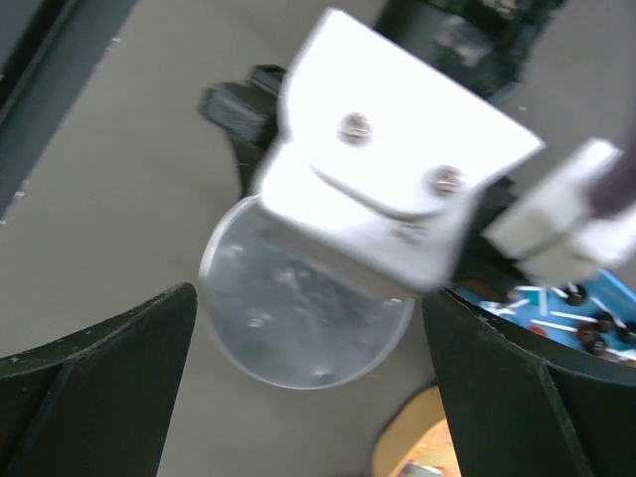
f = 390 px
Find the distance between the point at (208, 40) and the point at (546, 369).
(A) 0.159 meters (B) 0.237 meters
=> (B)
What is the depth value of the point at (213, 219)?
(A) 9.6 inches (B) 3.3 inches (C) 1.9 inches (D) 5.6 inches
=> (A)
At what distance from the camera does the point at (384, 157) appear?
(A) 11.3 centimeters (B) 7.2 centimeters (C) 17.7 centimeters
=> (B)
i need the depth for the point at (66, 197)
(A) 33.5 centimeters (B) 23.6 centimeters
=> (B)
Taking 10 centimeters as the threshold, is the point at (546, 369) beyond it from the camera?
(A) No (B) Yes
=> (A)
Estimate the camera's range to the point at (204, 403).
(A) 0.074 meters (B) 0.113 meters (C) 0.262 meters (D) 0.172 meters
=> (C)
